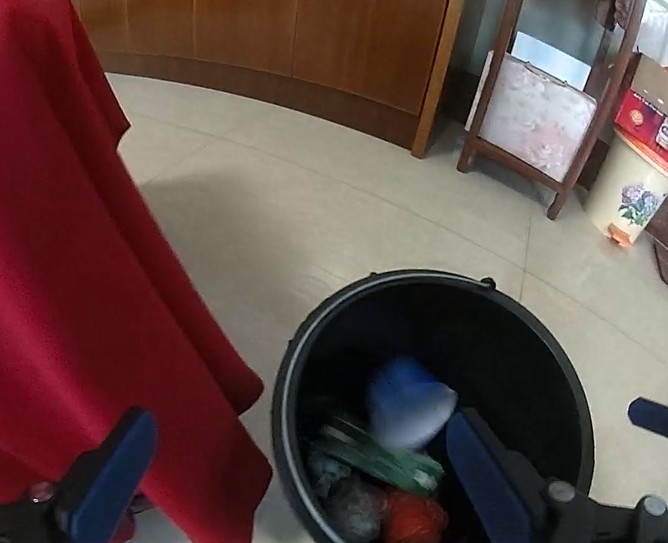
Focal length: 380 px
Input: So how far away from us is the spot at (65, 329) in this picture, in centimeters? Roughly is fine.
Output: 9cm.
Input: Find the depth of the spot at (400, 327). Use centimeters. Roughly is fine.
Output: Roughly 33cm from the viewpoint.
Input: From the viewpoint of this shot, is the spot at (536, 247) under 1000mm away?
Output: yep
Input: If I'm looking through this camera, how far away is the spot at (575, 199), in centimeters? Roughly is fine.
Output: Its depth is about 103cm.
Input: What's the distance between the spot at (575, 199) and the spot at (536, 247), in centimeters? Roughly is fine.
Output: I'd say 43cm.
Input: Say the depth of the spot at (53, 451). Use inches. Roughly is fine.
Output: It's roughly 6in from the lens.
